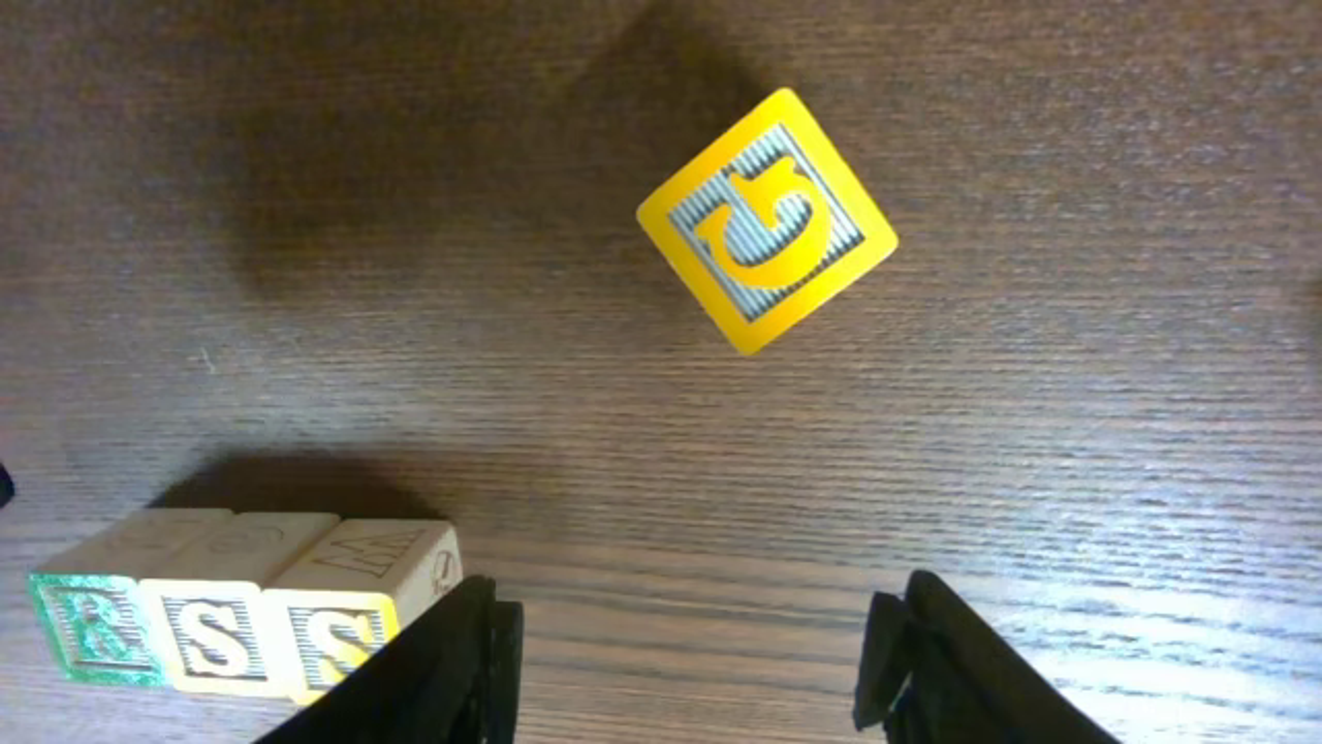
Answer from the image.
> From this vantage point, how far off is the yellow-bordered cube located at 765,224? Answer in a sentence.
The yellow-bordered cube located at 765,224 is at a depth of 10.5 cm.
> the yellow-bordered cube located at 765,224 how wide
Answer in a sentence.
The estimated width of the yellow-bordered cube located at 765,224 is 3.0 cm.
